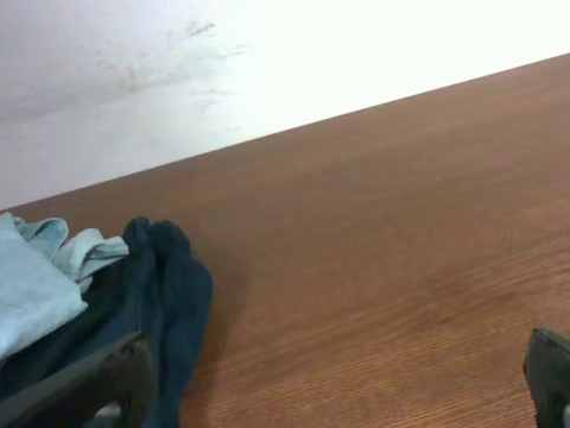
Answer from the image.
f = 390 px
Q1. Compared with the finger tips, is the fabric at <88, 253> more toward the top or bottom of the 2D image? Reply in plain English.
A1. The fabric at <88, 253> is closer to the top edge than the finger tips.

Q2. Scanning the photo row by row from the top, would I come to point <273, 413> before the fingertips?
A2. No.

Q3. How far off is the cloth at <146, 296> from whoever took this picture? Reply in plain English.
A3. The cloth at <146, 296> has a depth from the camera of 293mm.

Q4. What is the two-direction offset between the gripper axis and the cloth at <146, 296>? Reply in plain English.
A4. Aligning the claw with the cloth at <146, 296> in the tool frame takes 149mm to the left and 113mm down.

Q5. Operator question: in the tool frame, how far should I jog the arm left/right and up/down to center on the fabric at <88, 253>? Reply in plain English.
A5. To line the gripper up with the fabric at <88, 253> in its own frame, it should move 199mm to the left and 87mm down.

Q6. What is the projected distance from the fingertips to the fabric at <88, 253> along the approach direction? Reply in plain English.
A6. Along the tool axis, the fabric at <88, 253> sits beyond the tool tip by 184mm.

